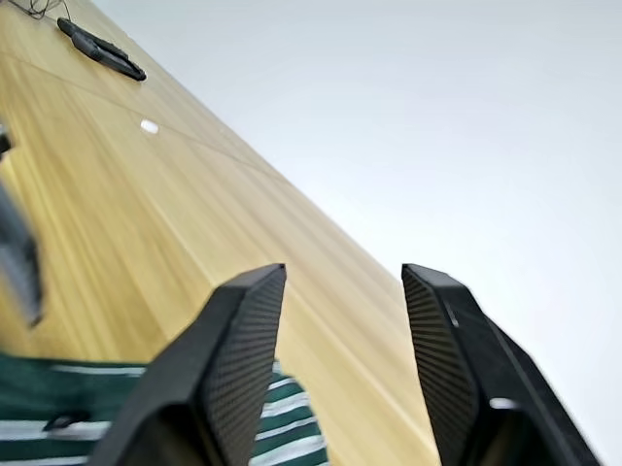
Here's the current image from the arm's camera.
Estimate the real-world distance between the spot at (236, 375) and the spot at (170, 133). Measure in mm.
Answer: approx 558 millimeters
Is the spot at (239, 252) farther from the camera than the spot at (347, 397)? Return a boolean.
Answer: true
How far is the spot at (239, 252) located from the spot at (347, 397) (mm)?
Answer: About 204 millimeters.
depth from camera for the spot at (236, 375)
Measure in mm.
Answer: The spot at (236, 375) sits about 65 millimeters away.
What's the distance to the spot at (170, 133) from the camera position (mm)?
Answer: 517 millimeters from the camera.
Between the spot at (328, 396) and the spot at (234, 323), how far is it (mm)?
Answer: roughly 238 millimeters
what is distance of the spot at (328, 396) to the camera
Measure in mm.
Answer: Maybe 270 millimeters.
